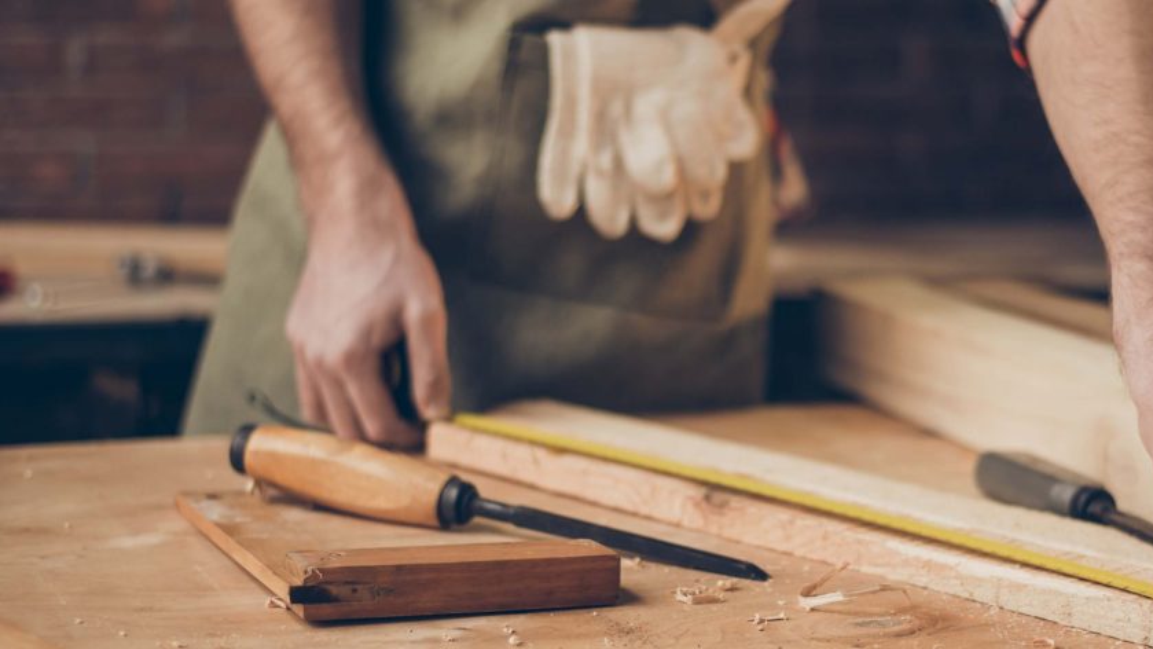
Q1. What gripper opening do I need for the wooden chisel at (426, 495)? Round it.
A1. Maybe 3 cm.

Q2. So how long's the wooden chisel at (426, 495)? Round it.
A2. I'd say 30 cm.

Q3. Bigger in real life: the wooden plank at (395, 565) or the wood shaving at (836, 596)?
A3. The wooden plank is physically larger.

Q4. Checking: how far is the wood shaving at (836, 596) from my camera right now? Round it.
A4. Approximately 126 cm.

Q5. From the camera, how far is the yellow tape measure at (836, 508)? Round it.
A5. It's about 134 cm away.

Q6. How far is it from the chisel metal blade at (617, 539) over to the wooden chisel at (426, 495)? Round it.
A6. 11 cm or so.

